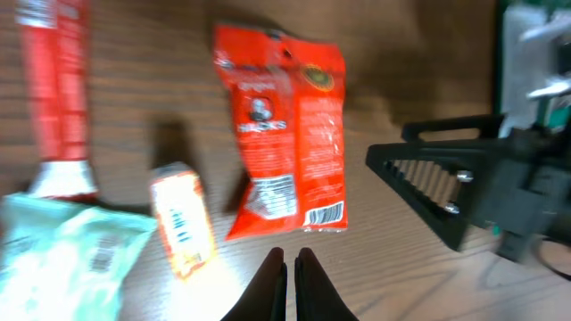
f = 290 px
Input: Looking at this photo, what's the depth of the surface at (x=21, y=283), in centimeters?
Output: 17.6 centimeters
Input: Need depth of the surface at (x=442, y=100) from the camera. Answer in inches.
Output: 12.1 inches
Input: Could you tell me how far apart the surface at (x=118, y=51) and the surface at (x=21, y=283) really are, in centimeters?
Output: 16.0 centimeters
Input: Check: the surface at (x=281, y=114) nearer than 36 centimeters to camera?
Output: yes
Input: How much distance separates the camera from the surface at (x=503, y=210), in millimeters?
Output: 155 millimeters
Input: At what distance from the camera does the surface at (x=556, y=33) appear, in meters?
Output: 0.149 meters
